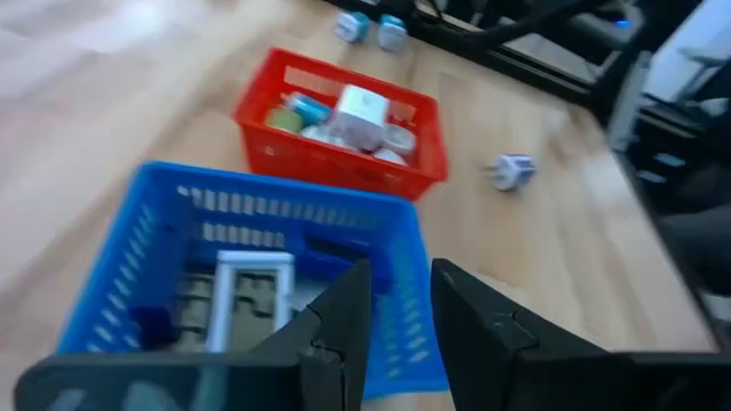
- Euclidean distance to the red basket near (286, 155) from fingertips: 6.7 in
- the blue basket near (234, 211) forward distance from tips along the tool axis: 4.1 in
